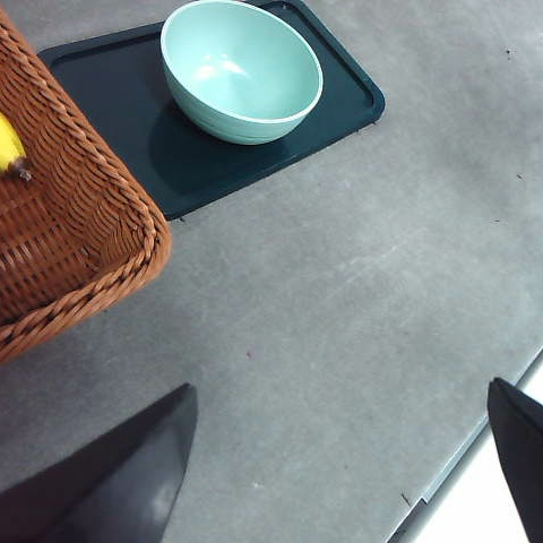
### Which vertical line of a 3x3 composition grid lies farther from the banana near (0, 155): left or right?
Right.

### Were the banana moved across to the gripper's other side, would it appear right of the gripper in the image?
Yes.

